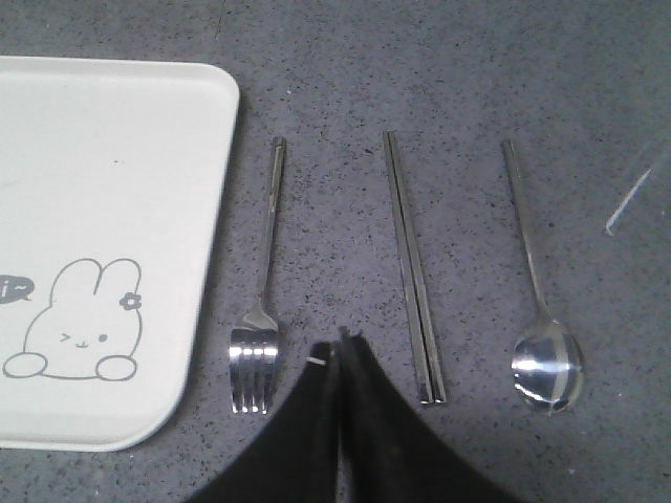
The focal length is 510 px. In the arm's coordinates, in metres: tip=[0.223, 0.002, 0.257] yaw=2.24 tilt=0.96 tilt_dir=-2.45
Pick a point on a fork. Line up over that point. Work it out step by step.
Fork: pixel (253, 350)
Spot straight below the gripper: (354, 490)
Error right in the image ≈ -0.050 m
Error up in the image ≈ 0.065 m
Image right, in the arm's axes = (cos(yaw), sin(yaw)) = (cos(2.24), sin(2.24)) = (-0.620, 0.784)
Image up, in the arm's axes = (-sin(yaw), cos(yaw)) = (-0.784, -0.620)
Move = error right * image right + error up * image up = -0.050 * (-0.620, 0.784) + 0.065 * (-0.784, -0.620) = (-0.020, -0.080) m
Goal = tip + move = (0.223, 0.002) + (-0.020, -0.080) = (0.203, -0.078) m
Distance to move = sqrt((-0.020)^2 + (-0.080)^2) = 0.082 m
Already lined up (within 0.02 m)? 0.082 >= 0.02, so no
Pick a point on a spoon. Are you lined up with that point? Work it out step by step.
Spoon: pixel (546, 355)
Spot straight below the gripper: (354, 490)
Error right in the image ≈ 0.104 m
Error up in the image ≈ 0.063 m
Image right, in the arm's axes = (cos(yaw), sin(yaw)) = (cos(2.24), sin(2.24)) = (-0.620, 0.784)
Image up, in the arm's axes = (-sin(yaw), cos(yaw)) = (-0.784, -0.620)
Move = error right * image right + error up * image up = 0.104 * (-0.620, 0.784) + 0.063 * (-0.784, -0.620) = (-0.114, 0.042) m
Goal = tip + move = (0.223, 0.002) + (-0.114, 0.042) = (0.109, 0.044) m
Distance to move = sqrt((-0.114)^2 + 0.042^2) = 0.121 m
Lined up (within 0.02 m)? 0.121 >= 0.02, so no
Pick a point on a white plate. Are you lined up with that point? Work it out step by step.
White plate: pixel (115, 147)
Spot straight below the gripper: (354, 490)
Error right in the image ≈ -0.154 m
Error up in the image ≈ 0.210 m
Image right, in the arm's axes = (cos(yaw), sin(yaw)) = (cos(2.24), sin(2.24)) = (-0.620, 0.784)
Image up, in the arm's axes = (-sin(yaw), cos(yaw)) = (-0.784, -0.620)
Move = error right * image right + error up * image up = -0.154 * (-0.620, 0.784) + 0.210 * (-0.784, -0.620) = (-0.069, -0.251) m
Goal = tip + move = (0.223, 0.002) + (-0.069, -0.251) = (0.154, -0.249) m
Distance to move = sqrt((-0.069)^2 + (-0.251)^2) = 0.260 m
Lined up (within 0.02 m)? 0.260 >= 0.02, so no
